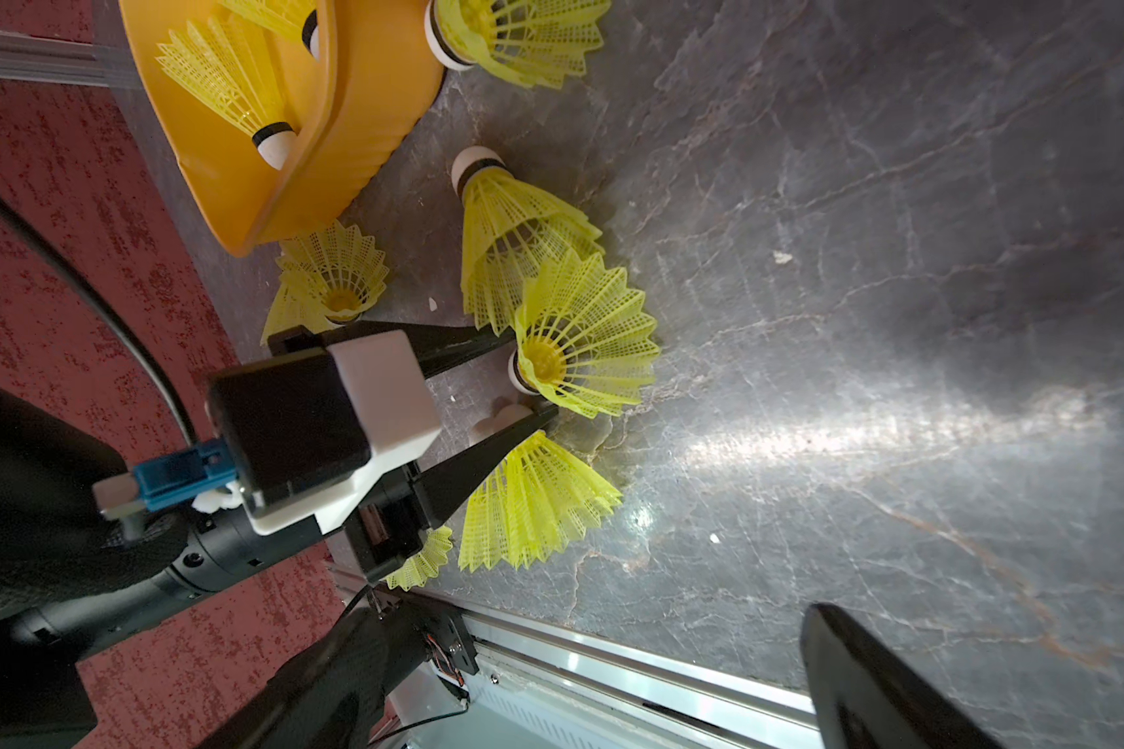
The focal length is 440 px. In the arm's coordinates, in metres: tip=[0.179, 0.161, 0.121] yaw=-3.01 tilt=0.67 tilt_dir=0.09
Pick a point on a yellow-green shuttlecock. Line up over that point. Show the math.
Yellow-green shuttlecock: at (522, 227)
Where the gripper would land: (770, 419)
Gap right in the image ≈ -0.102 m
Gap up in the image ≈ 0.064 m
Image right, in the arm's axes = (cos(yaw), sin(yaw)) = (cos(-3.01), sin(-3.01)) = (-0.991, -0.131)
Image up, in the arm's axes = (-sin(yaw), cos(yaw)) = (0.131, -0.991)
Move = gap right * image right + gap up * image up = -0.102 * (-0.991, -0.131) + 0.064 * (0.131, -0.991) = (0.109, -0.050) m
Goal = tip + move = (0.179, 0.161) + (0.109, -0.050) = (0.288, 0.111) m
Distance to move = sqrt(0.109^2 + (-0.050)^2) = 0.120 m
Lined up before the move (within 0.02 m)? 0.120 >= 0.02, so no
